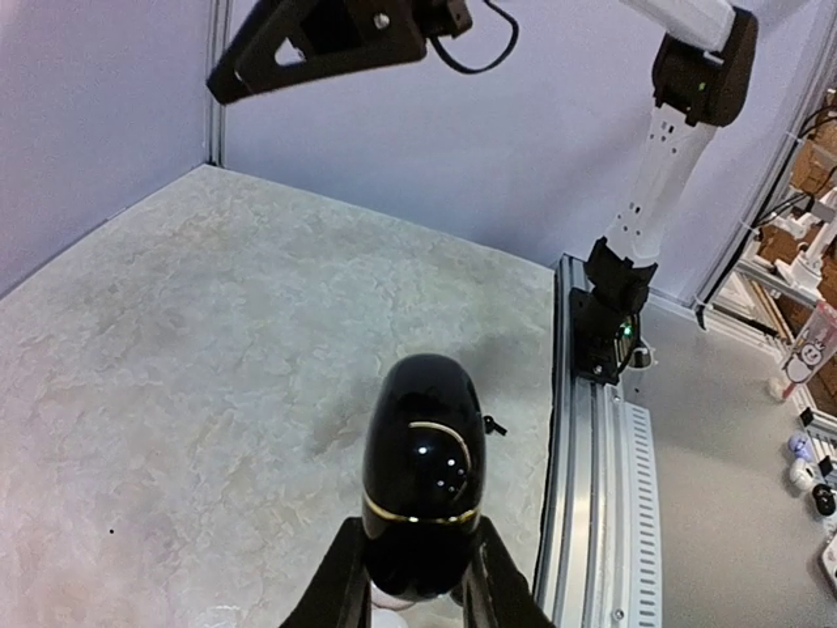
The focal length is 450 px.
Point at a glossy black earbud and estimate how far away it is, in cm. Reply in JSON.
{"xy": [425, 441], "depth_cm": 7.7}
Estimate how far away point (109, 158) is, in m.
0.57
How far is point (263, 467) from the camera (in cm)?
36.3
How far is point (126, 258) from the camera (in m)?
0.53
